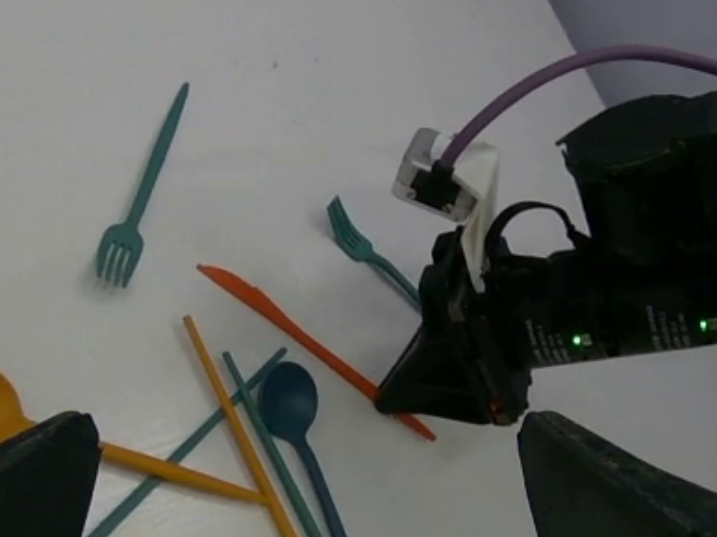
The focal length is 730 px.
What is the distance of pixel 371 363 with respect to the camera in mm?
474

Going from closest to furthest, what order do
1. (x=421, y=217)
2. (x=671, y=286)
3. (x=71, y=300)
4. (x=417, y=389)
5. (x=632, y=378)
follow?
(x=671, y=286) → (x=71, y=300) → (x=417, y=389) → (x=421, y=217) → (x=632, y=378)

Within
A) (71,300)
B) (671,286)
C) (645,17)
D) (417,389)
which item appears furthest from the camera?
(645,17)

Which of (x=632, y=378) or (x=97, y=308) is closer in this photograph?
(x=97, y=308)

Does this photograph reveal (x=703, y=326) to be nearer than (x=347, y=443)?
Yes

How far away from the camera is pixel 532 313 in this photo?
368 millimetres

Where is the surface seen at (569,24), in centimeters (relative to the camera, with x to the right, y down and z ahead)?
(26.4, -30.3, 95.1)

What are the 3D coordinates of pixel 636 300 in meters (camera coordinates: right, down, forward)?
(0.131, 0.016, 0.346)

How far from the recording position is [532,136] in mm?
727

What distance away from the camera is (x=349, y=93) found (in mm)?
595

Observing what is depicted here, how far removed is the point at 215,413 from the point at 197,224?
122 mm

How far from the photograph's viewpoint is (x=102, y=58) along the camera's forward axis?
1.537 ft

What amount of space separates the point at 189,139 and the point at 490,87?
353 mm

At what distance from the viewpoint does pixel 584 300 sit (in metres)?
0.36

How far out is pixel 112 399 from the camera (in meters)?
0.36

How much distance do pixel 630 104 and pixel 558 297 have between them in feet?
0.31

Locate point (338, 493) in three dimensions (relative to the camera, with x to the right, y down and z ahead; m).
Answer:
(-0.012, 0.132, 0.413)

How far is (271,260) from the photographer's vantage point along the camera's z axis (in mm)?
467

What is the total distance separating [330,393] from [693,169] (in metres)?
0.24

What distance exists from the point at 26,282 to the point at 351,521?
0.725 feet

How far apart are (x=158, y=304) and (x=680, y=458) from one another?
1.556 feet

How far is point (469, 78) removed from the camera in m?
0.71

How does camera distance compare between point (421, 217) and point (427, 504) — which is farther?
point (421, 217)
